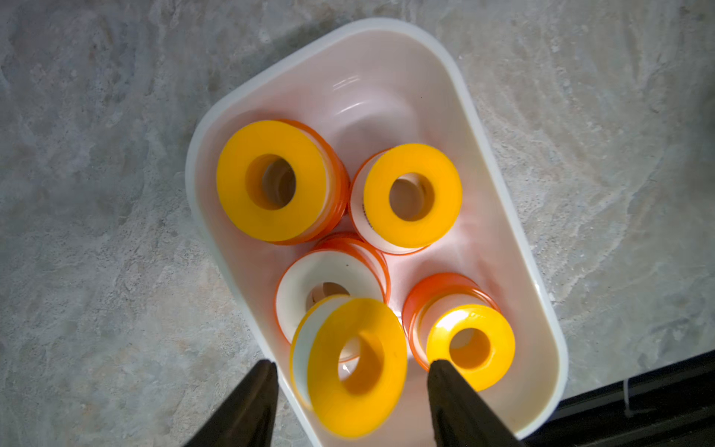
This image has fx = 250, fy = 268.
Q1. Consider two statements: the sealing tape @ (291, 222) is to the right of the yellow roll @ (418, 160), and the sealing tape is to the left of the yellow roll. Which statement fails, the second claim or the first claim? Answer in JSON.
A1. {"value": "the first claim"}

Q2. In a horizontally flipped copy of this photo, is the yellow roll to the right or left of the sealing tape? Answer in JSON.
A2. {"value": "left"}

